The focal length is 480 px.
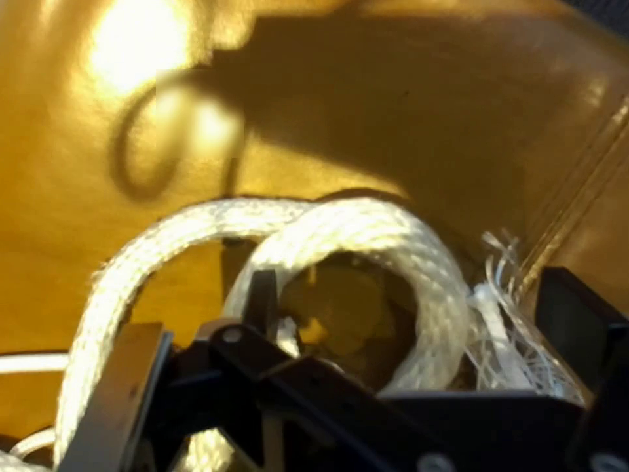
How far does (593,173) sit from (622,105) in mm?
25

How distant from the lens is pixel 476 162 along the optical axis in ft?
0.568

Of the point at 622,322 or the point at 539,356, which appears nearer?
the point at 622,322

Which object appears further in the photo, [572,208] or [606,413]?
[572,208]

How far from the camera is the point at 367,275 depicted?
183mm

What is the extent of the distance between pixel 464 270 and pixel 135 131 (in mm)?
134

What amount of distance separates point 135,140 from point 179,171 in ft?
0.066

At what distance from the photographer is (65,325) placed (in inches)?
7.73

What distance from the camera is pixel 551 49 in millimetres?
165

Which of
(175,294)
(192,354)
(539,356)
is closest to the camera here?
(192,354)

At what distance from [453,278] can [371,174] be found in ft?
0.158

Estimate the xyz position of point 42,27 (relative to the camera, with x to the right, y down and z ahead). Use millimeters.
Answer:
(-99, -77, 178)

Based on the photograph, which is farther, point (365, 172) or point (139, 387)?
point (365, 172)

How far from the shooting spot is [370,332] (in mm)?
186

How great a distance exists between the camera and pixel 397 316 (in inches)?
7.23

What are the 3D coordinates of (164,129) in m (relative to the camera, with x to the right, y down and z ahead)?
(-0.056, -0.040, 0.182)

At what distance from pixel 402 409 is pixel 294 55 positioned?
133 mm

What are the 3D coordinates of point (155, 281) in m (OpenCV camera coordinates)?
(-0.063, 0.018, 0.192)

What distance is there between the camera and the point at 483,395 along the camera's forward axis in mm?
96

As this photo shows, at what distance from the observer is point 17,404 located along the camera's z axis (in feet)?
0.673

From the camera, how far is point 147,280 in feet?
0.631

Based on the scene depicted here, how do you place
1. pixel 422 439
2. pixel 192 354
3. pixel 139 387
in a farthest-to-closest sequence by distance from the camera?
pixel 192 354
pixel 139 387
pixel 422 439

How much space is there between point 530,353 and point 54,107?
197 mm
